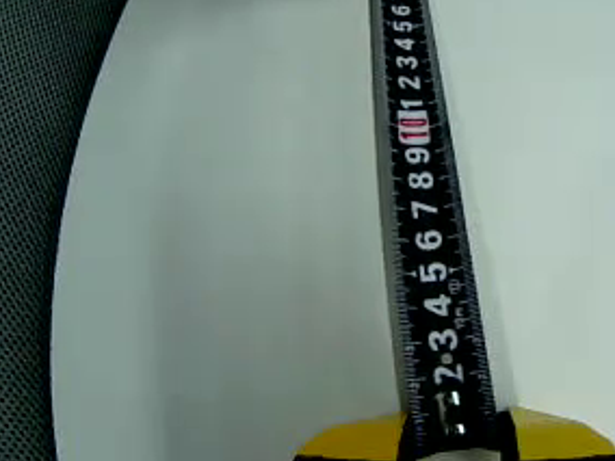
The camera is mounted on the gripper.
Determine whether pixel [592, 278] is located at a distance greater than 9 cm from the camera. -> yes
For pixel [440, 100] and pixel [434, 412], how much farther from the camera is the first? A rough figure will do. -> 4 cm
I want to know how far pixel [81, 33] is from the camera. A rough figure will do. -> 26 cm
